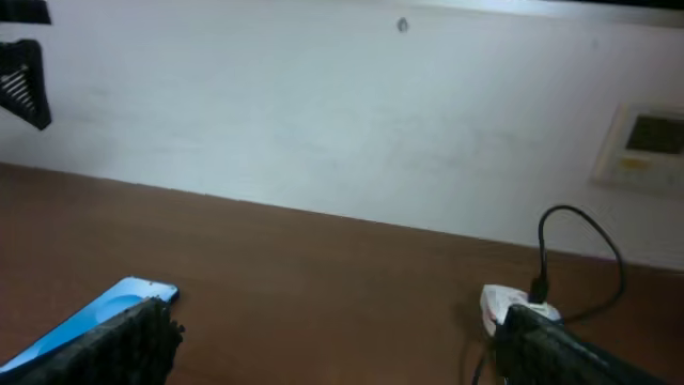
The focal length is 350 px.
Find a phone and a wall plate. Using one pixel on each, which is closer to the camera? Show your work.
Phone: at (96, 310), depth: about 35.5 cm
Wall plate: at (647, 139), depth: about 52.8 cm
Comparison: 35.5 < 52.8
Answer: phone
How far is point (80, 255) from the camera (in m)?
0.454
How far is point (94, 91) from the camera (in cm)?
64.6
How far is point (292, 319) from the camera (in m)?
0.386
